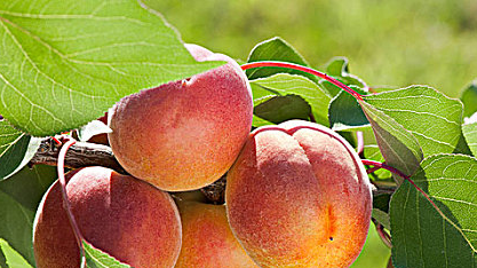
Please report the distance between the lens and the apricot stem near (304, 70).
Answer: Maybe 34.2 centimeters.
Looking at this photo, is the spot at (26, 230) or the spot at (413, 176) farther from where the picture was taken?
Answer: The spot at (26, 230), it's more distant.
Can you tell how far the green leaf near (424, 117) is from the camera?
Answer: Roughly 33.2 centimeters from the viewpoint.
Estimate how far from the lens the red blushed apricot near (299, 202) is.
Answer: I'd estimate 30.4 centimeters.
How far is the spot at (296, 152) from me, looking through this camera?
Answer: I'd estimate 31.0 centimeters.
